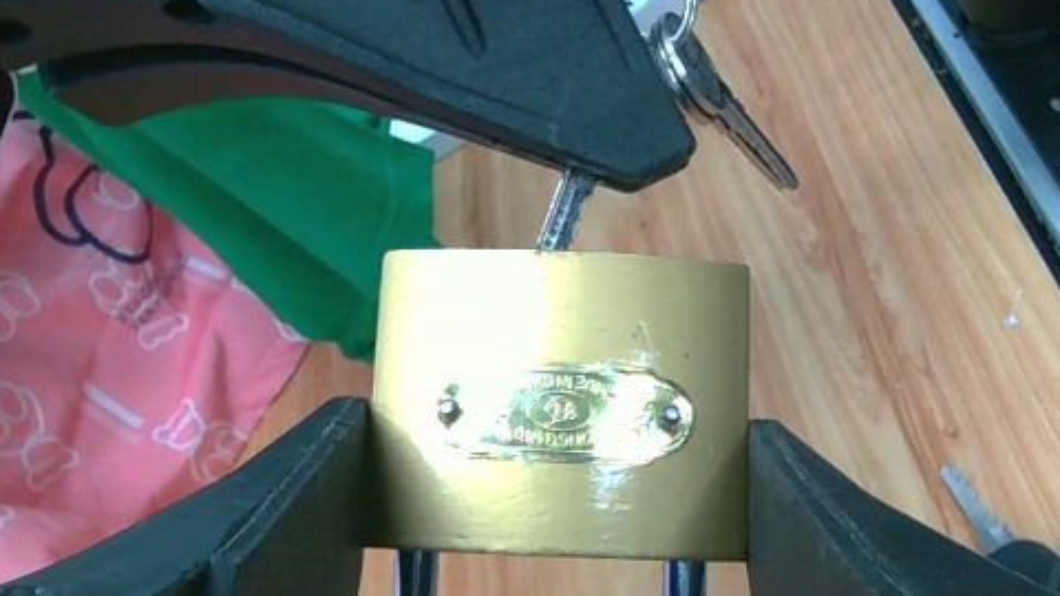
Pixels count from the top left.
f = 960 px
If the gripper were lined up over the silver key blade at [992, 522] but meant to reach the brass lock, which way should it shift in the image, left or right?
1) left
2) right
Answer: 1)
Compared with the brass lock, does the silver key blade have more room between it and the photo's bottom edge?
1) yes
2) no
Answer: 2)
Along the camera's left-right direction, which way would the brass lock have to move to get closer to the silver key blade: right or left?
1) left
2) right
Answer: 2)
If the items were numbered upward starting from the bottom of the picture, which of the brass lock or the silver key blade gets the smaller number?
1) the brass lock
2) the silver key blade
Answer: 2)
